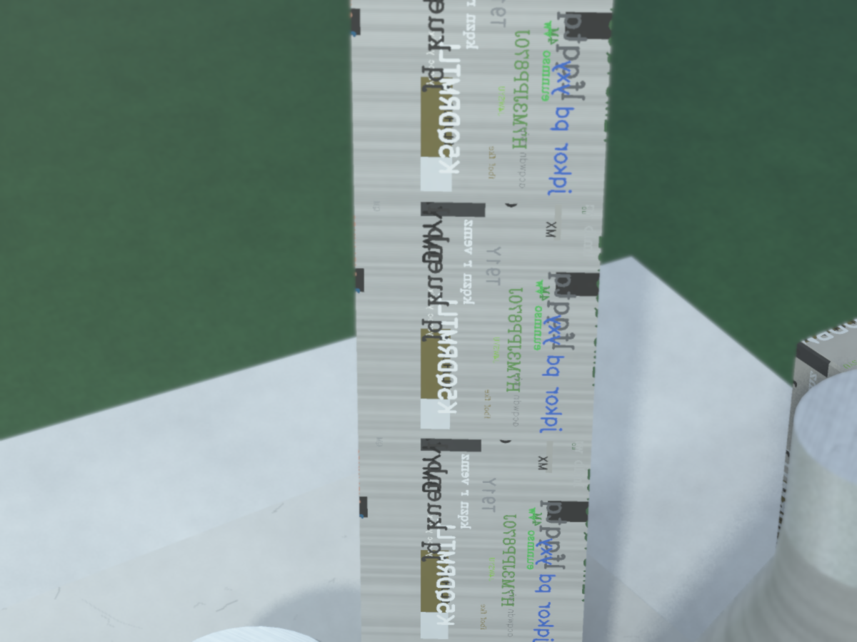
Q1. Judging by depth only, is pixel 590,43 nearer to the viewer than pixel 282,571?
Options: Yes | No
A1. Yes

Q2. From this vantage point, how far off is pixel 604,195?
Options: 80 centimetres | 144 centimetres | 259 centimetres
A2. 259 centimetres

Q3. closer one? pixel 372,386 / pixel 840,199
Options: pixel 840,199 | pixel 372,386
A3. pixel 372,386

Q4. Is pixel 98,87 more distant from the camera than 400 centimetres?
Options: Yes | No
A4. No

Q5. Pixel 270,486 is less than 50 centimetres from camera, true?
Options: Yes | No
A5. No

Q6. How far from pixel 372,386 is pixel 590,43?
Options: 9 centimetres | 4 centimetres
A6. 9 centimetres

